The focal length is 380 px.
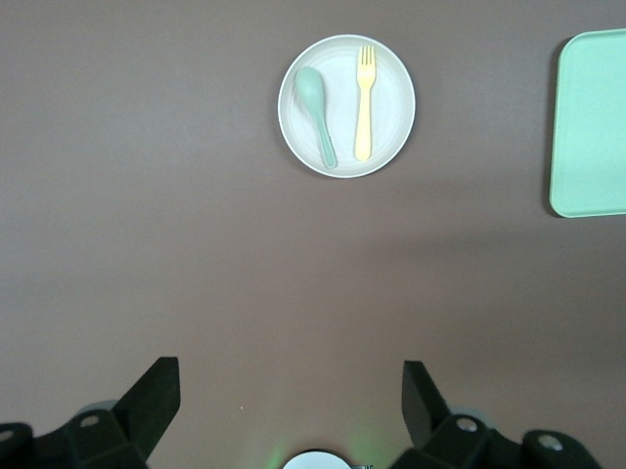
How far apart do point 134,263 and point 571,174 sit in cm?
71.5

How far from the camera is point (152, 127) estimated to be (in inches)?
23.04

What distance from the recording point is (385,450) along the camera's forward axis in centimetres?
70.0

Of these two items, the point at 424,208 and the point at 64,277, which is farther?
the point at 64,277

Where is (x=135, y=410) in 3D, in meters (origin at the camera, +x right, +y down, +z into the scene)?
(-0.056, 0.053, 0.116)

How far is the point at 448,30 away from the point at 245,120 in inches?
12.79

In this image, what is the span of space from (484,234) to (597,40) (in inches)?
12.29

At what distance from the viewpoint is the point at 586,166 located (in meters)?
0.577

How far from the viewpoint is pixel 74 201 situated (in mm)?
613

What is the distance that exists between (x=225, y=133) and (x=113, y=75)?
0.187 metres

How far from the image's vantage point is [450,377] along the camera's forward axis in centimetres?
66.3

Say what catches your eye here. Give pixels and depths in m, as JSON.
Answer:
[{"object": "plate", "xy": [394, 107], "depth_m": 0.567}, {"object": "tray", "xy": [592, 122], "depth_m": 0.562}]

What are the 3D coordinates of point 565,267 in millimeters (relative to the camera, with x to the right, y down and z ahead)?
(409, 47, 615)

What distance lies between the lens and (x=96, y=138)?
0.590 m

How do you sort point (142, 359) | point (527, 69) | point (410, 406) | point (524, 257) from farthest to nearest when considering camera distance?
point (142, 359) > point (524, 257) > point (527, 69) > point (410, 406)

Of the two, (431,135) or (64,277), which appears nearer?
(431,135)

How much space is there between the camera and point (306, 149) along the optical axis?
583mm

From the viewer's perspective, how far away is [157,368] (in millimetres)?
139
